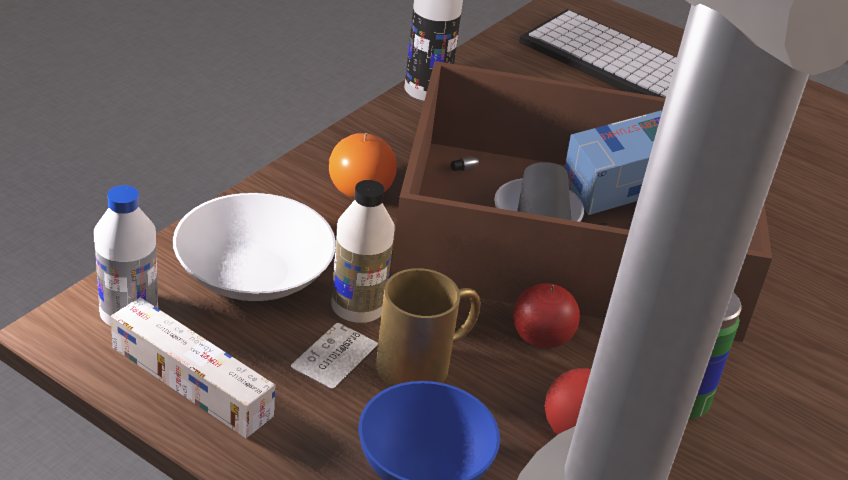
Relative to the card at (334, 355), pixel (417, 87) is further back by 0.4 metres.
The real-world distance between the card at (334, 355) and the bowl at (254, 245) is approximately 0.2 metres.
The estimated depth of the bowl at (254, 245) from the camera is 1.4 metres.
